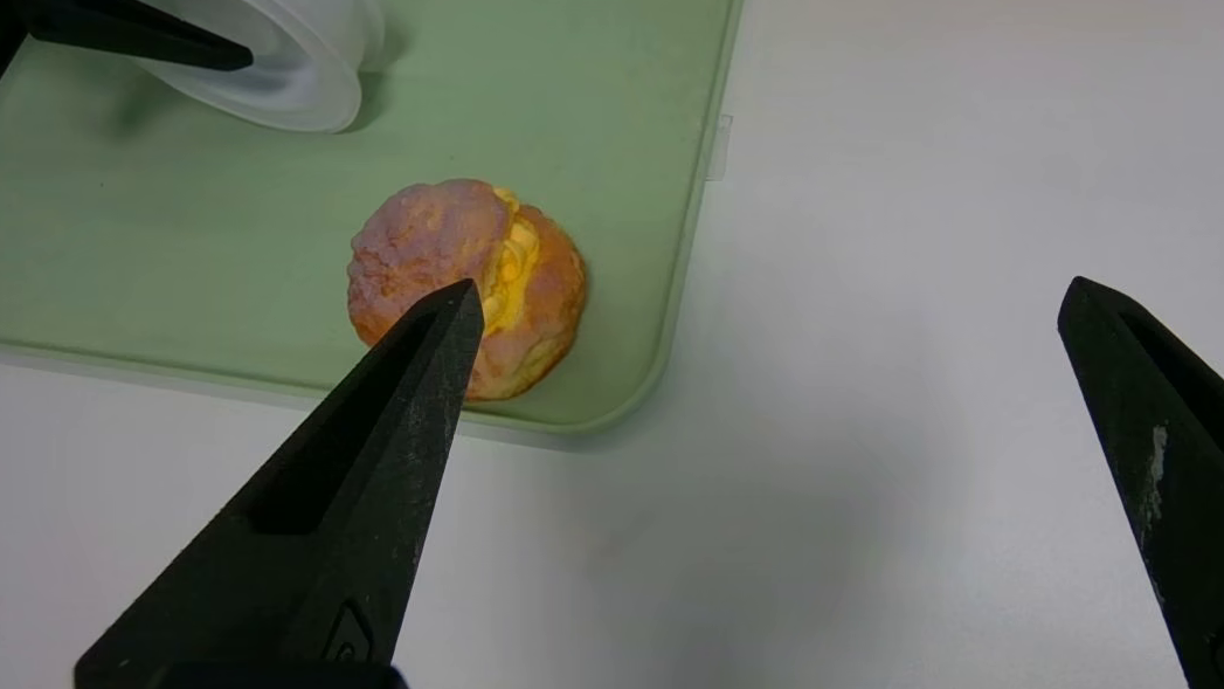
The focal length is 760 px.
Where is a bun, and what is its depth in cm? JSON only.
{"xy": [449, 233], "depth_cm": 23.4}
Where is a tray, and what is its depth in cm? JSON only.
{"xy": [153, 218], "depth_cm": 33.5}
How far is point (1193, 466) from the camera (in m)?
0.08
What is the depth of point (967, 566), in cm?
22.8
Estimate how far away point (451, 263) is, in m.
0.23
